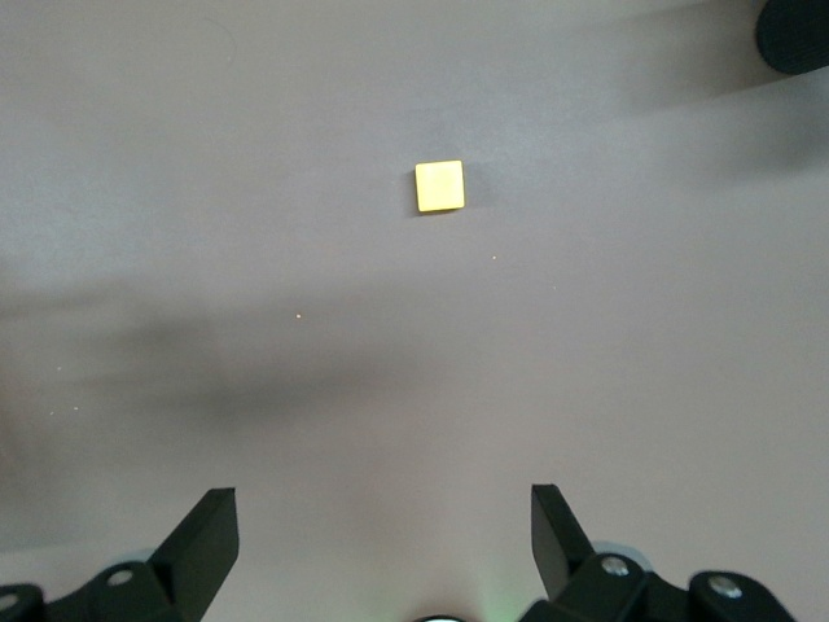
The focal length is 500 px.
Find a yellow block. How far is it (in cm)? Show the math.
Pixel: (439, 187)
Edges: (438, 161), (441, 211)
Apparent size = √((441 - 438)² + (211 - 161)²) = 50 px
Actual size ≈ 5.2 cm
Depth = focal length × actual size / apparent size = 500 × 5.2 / 50 = 52.0 cm
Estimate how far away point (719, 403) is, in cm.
62.8
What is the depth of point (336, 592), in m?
0.684
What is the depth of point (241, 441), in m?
0.641
